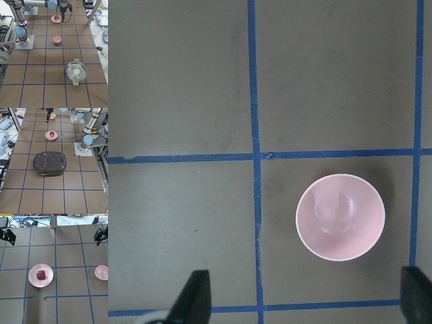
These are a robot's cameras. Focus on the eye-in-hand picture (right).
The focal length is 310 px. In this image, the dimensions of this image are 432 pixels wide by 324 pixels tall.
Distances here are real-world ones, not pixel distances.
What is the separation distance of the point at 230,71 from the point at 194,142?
11.1 cm

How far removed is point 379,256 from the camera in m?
0.476

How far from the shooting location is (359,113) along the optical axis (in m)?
0.445

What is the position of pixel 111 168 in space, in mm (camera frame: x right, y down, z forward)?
(-226, 9, 454)

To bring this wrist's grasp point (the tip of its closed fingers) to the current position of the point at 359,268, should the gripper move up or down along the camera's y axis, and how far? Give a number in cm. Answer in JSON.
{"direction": "down", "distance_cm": 10.7}

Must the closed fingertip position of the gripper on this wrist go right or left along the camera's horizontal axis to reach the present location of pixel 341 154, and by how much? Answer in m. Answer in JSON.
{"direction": "right", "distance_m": 0.087}

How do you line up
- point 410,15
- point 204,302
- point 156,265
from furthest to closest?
point 156,265 > point 410,15 > point 204,302

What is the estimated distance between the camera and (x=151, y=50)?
1.420ft

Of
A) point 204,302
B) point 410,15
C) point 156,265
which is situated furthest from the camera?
point 156,265

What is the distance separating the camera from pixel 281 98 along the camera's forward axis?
44.2 cm

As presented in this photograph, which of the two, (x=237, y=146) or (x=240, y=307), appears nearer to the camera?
(x=237, y=146)

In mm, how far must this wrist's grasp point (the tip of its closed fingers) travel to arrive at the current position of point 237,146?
309

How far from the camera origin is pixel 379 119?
1.466ft

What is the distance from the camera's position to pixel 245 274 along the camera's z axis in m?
0.478

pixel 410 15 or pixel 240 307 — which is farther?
pixel 240 307

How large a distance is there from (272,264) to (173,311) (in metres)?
0.379

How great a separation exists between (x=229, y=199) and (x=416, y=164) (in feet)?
0.919

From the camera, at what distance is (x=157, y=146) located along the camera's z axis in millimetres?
450

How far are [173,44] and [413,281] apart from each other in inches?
16.37

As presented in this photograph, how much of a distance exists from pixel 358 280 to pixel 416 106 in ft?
0.905

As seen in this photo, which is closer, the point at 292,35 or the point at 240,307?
the point at 292,35

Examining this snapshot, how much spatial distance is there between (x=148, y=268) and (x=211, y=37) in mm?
349

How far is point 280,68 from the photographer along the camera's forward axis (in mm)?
437

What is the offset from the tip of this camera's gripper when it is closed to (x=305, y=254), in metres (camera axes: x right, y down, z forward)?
(0.038, 0.082, 0.315)

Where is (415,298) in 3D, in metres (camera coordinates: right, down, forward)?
(0.060, 0.057, 0.127)

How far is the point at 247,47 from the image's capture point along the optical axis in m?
0.433

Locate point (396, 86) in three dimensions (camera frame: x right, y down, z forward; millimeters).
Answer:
(180, -107, 440)
